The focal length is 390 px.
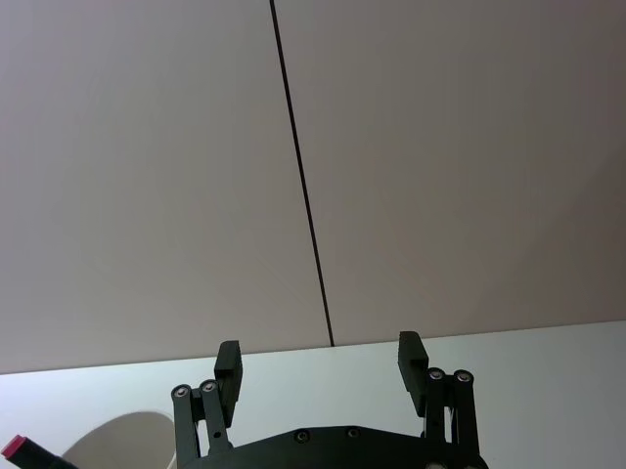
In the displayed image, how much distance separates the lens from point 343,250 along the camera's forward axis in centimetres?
46.2

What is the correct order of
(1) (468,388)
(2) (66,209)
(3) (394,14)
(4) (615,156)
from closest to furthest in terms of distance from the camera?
(1) (468,388), (3) (394,14), (4) (615,156), (2) (66,209)

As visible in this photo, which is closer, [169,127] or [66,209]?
[169,127]

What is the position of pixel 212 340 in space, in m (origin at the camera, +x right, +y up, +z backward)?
(-0.135, -0.145, -0.528)

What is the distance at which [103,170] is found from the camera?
0.45m

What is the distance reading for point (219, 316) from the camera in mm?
512

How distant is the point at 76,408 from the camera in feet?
1.57

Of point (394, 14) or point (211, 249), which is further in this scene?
point (211, 249)

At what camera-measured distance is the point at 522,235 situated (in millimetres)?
435

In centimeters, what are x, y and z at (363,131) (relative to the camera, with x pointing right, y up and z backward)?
(5.5, 11.0, -40.7)

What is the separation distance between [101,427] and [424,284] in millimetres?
358

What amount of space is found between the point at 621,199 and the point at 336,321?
1.140 ft

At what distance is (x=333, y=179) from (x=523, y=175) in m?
0.20

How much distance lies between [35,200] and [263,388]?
362 mm

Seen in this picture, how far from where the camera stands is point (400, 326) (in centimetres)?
49.6

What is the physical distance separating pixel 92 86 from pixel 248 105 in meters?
0.17

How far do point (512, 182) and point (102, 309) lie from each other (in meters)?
0.54

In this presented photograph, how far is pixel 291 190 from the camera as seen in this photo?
0.44 metres

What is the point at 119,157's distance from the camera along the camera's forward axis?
17.34 inches

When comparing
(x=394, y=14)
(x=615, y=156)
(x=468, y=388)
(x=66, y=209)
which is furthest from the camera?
(x=66, y=209)

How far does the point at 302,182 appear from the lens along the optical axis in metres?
0.44

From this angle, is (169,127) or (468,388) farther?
(169,127)

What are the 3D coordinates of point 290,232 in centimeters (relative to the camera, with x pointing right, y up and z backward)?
(-2.5, 0.3, -45.9)
